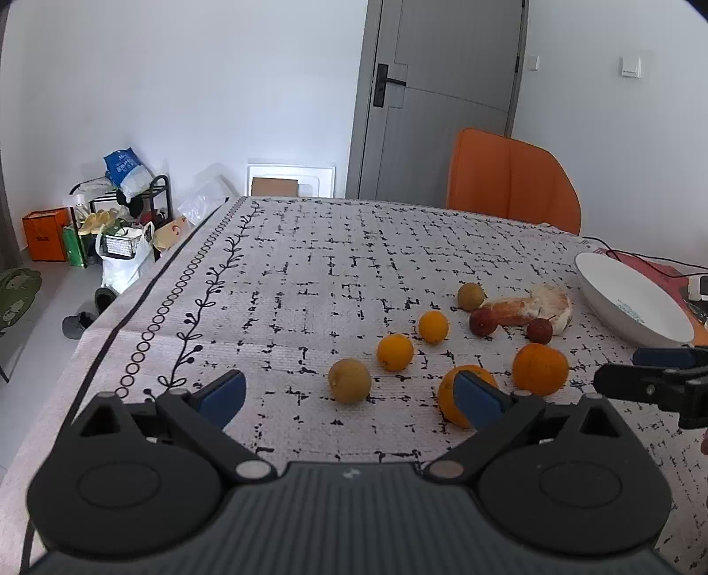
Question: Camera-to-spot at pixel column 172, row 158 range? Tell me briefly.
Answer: That's 1.50m.

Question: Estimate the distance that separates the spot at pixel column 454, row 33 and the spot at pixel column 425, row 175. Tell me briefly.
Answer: That's roughly 0.84m.

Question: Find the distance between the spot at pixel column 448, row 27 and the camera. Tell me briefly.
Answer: 1.22m from the camera.

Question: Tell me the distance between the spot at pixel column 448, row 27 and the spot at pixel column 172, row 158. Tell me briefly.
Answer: Estimated: 1.63m.

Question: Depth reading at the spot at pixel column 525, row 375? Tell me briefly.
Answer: Close to 0.20m.

